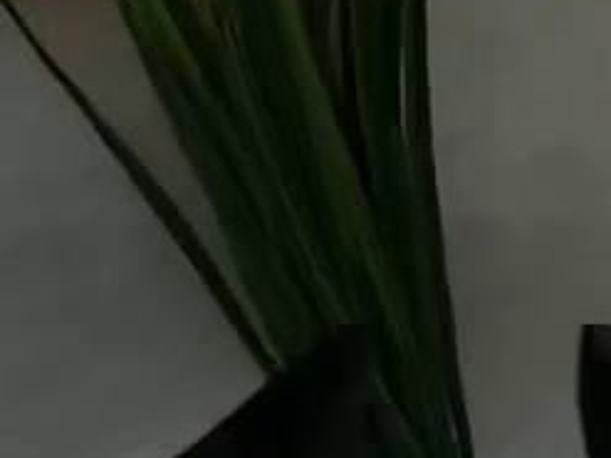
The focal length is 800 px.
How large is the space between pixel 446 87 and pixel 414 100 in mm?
21

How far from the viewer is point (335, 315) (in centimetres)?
13.5

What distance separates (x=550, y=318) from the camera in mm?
160

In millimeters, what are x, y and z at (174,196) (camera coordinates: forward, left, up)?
(151, 23, 6)

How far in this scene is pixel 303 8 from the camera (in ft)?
0.415

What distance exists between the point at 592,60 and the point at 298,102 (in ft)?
0.220

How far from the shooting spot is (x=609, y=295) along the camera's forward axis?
0.528 feet

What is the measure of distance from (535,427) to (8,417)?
0.101m

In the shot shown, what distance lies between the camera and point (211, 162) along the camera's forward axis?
0.133 metres

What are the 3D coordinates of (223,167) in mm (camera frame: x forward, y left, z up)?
(133, 13, 10)

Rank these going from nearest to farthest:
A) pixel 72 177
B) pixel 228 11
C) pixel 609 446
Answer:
pixel 609 446
pixel 228 11
pixel 72 177

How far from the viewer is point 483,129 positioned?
0.512ft

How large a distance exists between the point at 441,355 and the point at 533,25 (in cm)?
6.8

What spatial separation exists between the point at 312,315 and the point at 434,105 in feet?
0.160

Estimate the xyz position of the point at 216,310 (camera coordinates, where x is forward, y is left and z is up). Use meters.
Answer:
(0.153, 0.016, -0.015)

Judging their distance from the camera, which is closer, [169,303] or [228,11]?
[228,11]

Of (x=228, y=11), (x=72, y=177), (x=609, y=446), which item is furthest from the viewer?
(x=72, y=177)

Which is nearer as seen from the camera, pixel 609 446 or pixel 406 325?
pixel 609 446

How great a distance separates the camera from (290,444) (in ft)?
0.231

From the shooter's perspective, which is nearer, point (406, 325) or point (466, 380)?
point (406, 325)

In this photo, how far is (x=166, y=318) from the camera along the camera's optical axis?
0.153 meters

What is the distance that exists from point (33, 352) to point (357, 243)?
64mm

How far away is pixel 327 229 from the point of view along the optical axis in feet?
0.437
